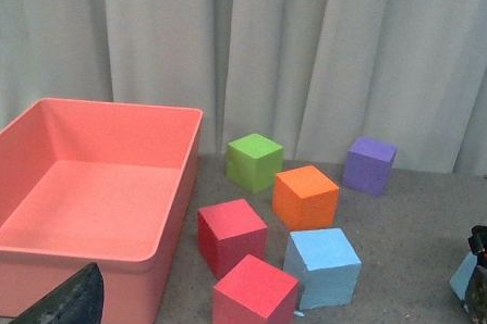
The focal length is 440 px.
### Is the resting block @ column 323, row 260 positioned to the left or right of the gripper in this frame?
right

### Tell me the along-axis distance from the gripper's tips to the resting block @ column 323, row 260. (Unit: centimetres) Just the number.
27.2

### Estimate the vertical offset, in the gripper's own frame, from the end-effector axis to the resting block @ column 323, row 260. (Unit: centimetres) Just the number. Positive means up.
-20.2

